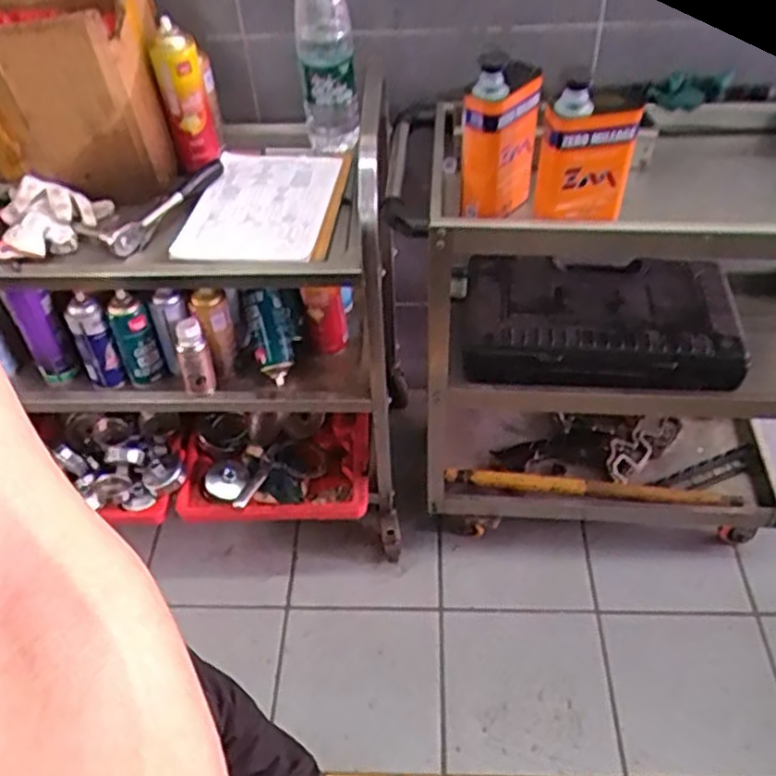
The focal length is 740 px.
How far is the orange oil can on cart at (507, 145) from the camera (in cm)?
101.9
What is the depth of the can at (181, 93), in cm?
118.1
